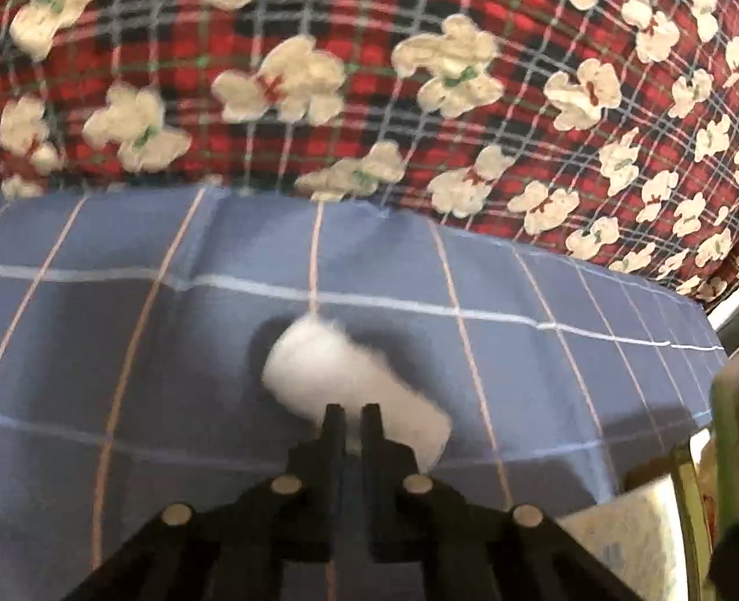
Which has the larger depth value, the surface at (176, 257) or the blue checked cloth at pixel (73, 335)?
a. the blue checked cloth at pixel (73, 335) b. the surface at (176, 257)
b
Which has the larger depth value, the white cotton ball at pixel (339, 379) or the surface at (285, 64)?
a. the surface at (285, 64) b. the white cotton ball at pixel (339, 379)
a
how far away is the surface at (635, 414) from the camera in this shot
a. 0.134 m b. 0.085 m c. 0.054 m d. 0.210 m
d
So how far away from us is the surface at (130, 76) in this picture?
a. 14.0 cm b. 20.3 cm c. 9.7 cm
a
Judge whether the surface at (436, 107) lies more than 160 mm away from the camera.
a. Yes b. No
a
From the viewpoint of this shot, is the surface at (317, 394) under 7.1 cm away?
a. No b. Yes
a
